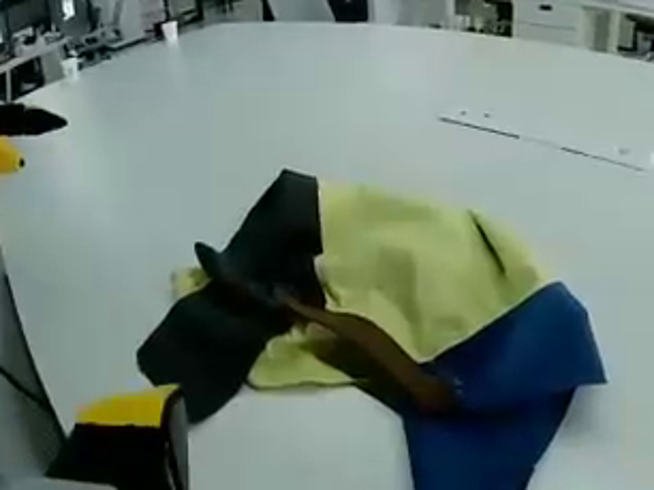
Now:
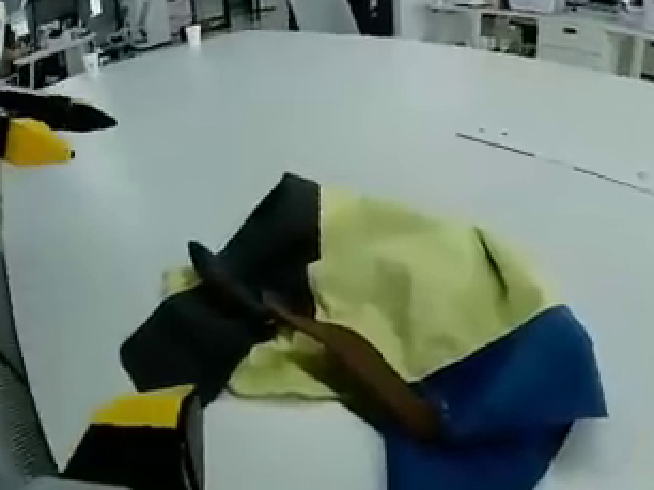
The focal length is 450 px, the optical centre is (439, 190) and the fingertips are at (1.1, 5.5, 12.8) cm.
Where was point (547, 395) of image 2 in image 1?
[549, 366]
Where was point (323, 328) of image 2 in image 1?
[334, 317]
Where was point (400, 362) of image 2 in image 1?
[411, 344]
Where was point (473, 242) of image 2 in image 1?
[469, 225]
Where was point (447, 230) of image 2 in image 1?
[443, 214]
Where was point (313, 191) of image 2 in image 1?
[311, 185]
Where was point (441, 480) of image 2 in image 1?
[458, 452]
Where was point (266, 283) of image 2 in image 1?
[276, 278]
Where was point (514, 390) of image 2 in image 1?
[518, 364]
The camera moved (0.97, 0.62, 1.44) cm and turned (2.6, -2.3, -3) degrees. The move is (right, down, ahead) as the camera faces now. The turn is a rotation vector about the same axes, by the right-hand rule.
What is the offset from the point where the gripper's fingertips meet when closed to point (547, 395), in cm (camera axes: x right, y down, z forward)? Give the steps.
Same point in image 1: (549, 366)
Lens distortion: too large to triangulate
Estimated depth ≈ 20.2 cm
Right of the camera ≈ 5.3 cm
Down from the camera ≈ 10.1 cm
From the fingertips = (right, down, depth) - fingertips = (5.3, 10.1, 20.2) - (1.1, 5.5, 12.8) = (4.2, 4.6, 7.4) cm
Would the fingertips close on that exact spot? no
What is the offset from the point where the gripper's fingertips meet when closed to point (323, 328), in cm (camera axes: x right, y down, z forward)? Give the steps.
Same point in image 1: (334, 317)
Lens distortion: small
Without the rotation = (334, 317) rotated by (-2.6, 2.3, 3) degrees = (345, 333)
Parallax in x = 345 - 323 = 22 px
Pixels from centre = 345 - 439 = -94 px
Depth = (focal length × move right - pixels from centre × move ahead) / parallax = (450 × 0.97 - (-94) × 1.44) / 22 = (436.5 - (-135.36)) / 22 = 571.86 / 22 = 26.0 cm
Right of the camera ≈ -7.1 cm
Down from the camera ≈ 8.4 cm
From the fingertips = (right, down, depth) - fingertips = (-7.1, 8.4, 26.0) - (1.1, 5.5, 12.8) = (-8.2, 2.9, 13.2) cm
Would the fingertips close on that exact spot? no
